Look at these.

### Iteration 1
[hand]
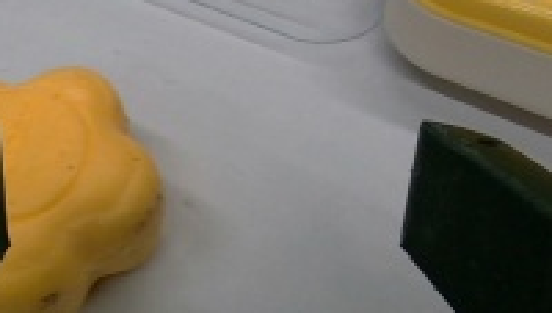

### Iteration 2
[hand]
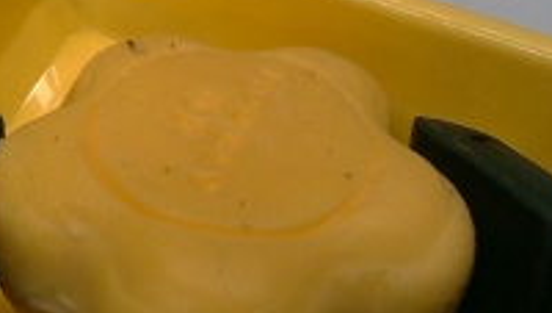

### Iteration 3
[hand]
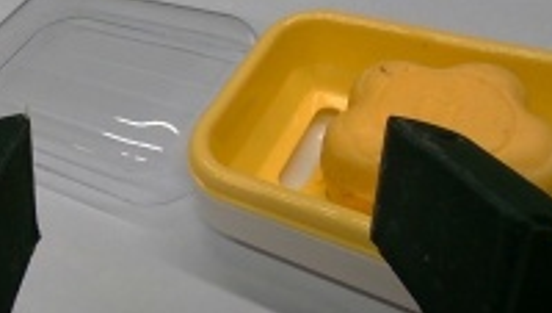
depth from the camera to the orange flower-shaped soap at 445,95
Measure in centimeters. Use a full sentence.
The depth at the orange flower-shaped soap at 445,95 is 18.7 centimeters.
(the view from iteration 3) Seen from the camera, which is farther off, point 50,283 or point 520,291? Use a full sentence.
Of the two, point 50,283 and point 520,291, the farther is point 50,283.
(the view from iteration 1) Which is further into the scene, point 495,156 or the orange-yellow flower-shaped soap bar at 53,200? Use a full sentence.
Between point 495,156 and the orange-yellow flower-shaped soap bar at 53,200, the object deeper in the scene is the orange-yellow flower-shaped soap bar at 53,200.
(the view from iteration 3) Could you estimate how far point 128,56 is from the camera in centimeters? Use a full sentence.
Point 128,56 lies at roughly 28.2 centimeters from the camera.
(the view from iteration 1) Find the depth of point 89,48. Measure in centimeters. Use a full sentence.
In camera coordinates, point 89,48 has a depth of 19.2 centimeters.
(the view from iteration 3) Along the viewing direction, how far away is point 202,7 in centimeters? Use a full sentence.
Point 202,7 has a depth from the camera of 30.4 centimeters.
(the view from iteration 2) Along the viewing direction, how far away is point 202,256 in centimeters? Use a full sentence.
The estimated depth of point 202,256 from the camera is 6.2 centimeters.
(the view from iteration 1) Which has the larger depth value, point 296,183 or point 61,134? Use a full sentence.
In terms of distance to the camera, between point 296,183 and point 61,134 the larger belongs to point 296,183.
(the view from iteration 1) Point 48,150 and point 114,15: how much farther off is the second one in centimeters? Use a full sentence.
Compared with point 48,150, point 114,15 is farther from the lens by 7.8 centimeters.
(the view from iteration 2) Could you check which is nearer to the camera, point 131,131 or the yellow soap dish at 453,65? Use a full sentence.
In the comparison between point 131,131 and the yellow soap dish at 453,65, the closer to the camera is point 131,131.
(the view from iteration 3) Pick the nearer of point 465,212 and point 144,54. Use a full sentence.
When point 465,212 and point 144,54 are compared by distance to the camera, the closer is point 465,212.
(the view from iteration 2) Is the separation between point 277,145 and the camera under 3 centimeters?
no
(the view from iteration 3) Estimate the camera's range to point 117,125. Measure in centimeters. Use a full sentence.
The distance from the camera to point 117,125 comes out to 25.2 centimeters.
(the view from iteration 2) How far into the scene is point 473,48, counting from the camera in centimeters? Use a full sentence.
Point 473,48 lies at roughly 11.1 centimeters from the camera.
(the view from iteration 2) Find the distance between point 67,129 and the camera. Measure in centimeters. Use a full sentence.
Point 67,129 is at a depth of 7.1 centimeters.
